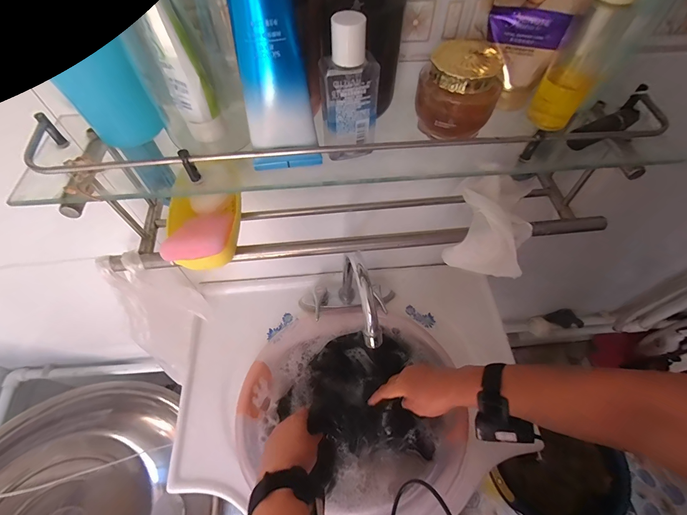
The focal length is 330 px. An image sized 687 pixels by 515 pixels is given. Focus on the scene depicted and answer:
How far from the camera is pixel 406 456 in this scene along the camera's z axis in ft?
1.715

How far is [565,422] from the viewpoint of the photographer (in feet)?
1.159

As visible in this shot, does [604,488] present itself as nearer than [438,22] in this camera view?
No

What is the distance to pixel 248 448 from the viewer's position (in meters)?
0.497

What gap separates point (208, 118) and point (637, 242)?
3.716ft

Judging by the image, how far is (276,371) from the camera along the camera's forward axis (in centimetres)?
60.1

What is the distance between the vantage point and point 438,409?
0.450m

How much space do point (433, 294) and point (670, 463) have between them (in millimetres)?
384

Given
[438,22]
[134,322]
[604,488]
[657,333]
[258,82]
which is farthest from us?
[657,333]

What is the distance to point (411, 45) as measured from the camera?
12.68 inches

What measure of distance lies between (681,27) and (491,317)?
1.490 ft

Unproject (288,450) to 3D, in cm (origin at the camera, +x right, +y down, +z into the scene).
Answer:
(-6.5, 22.9, 39.6)

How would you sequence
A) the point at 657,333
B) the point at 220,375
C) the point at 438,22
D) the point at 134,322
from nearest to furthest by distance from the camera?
the point at 438,22, the point at 134,322, the point at 220,375, the point at 657,333

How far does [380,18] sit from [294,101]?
4.13 inches

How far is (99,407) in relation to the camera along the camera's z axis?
0.956m

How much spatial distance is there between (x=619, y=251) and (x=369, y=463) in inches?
37.53

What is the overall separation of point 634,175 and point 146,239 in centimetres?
51.7

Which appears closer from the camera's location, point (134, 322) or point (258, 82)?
point (258, 82)

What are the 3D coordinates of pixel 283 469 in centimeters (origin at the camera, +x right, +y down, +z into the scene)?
(-6.5, 23.3, 36.8)

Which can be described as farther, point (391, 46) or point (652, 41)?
point (652, 41)

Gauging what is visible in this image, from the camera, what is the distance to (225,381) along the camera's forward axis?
23.52 inches

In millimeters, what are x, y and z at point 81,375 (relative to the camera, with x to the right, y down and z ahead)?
(-721, 325, 938)

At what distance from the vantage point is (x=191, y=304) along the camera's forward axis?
50.8 centimetres
